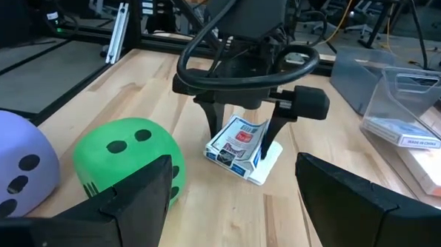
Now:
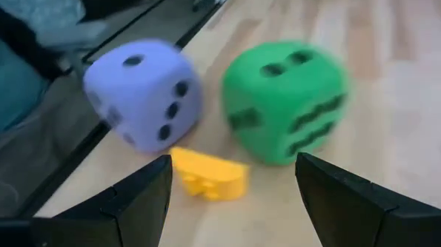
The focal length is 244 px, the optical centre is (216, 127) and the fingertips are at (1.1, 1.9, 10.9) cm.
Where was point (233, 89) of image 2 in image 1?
[80, 164]
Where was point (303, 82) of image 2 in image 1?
[138, 159]
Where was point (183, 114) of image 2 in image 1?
[33, 186]
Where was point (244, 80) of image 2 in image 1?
[87, 157]
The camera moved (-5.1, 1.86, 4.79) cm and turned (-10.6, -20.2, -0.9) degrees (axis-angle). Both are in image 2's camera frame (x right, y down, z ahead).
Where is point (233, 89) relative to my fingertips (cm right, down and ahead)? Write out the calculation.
Match in image 1: (80, 164)
Lens distortion: small
Without the rotation = (80, 164) rotated by (10.6, 20.2, 0.9) degrees = (178, 115)
Disparity in x = 178 - 233 = -55 px
Pixels from centre = 178 - 216 = -38 px
Depth = (focal length × move right - pixels from centre × move ahead) / disparity = (244 × (-5.1) - (-38) × 4.79) / (-55) = (-1244.4 - (-182.02)) / (-55) = -1062.38 / (-55) = 19.3 cm
Right of the camera = (x - centre x) × depth / focal length = (233 - 216) × 19.3 / 244 = 1.3 cm
Down from the camera = (y - centre y) × depth / focal length = (89 - 127) × 19.3 / 244 = -3.0 cm
Offset = (right, down, depth) - fingertips = (1.3, -3.0, 19.3) - (1.1, 1.9, 10.9) = (0.2, -4.9, 8.4) cm
Would closing now pinch that exact spot? no
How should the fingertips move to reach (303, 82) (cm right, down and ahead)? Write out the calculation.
Match in image 1: (138, 159)
Lens distortion: small
Without the rotation = (138, 159) rotated by (10.6, 20.2, 0.9) degrees = (227, 112)
Disparity in x = 227 - 303 = -76 px
Pixels from centre = 227 - 216 = 11 px
Depth = (focal length × move right - pixels from centre × move ahead) / disparity = (244 × (-5.1) - 11 × 4.79) / (-76) = (-1244.4 - 52.69) / (-76) = -1297.09 / (-76) = 17.1 cm
Right of the camera = (x - centre x) × depth / focal length = (303 - 216) × 17.1 / 244 = 6.1 cm
Down from the camera = (y - centre y) × depth / focal length = (82 - 127) × 17.1 / 244 = -3.2 cm
Offset = (right, down, depth) - fingertips = (6.1, -3.2, 17.1) - (1.1, 1.9, 10.9) = (5.0, -5.1, 6.2) cm
Would closing now pinch that exact spot? no
